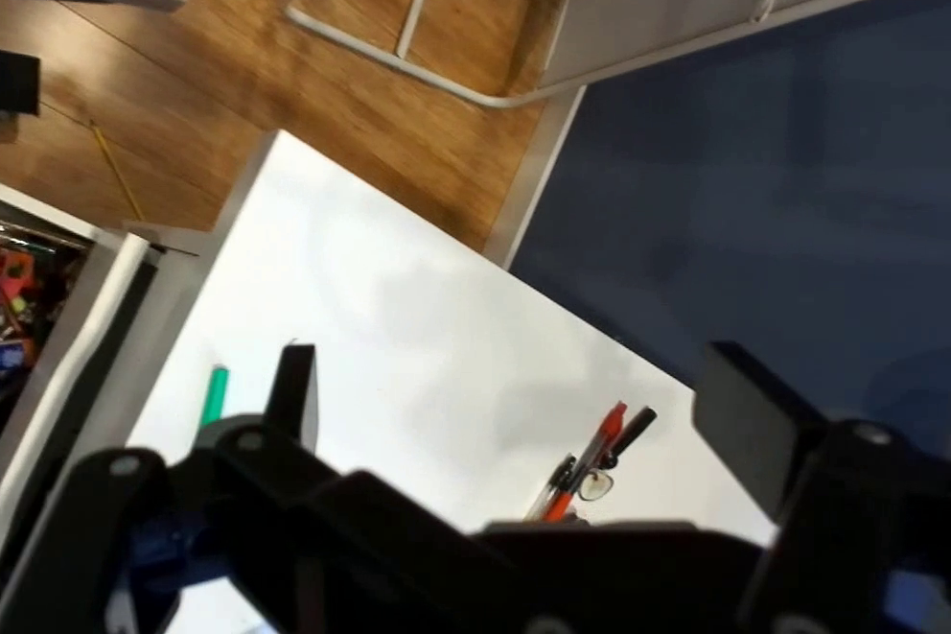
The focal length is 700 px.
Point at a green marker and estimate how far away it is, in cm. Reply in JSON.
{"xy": [218, 392], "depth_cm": 39.2}
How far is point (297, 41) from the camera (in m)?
1.166
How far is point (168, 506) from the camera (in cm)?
10.8
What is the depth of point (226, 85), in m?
1.116
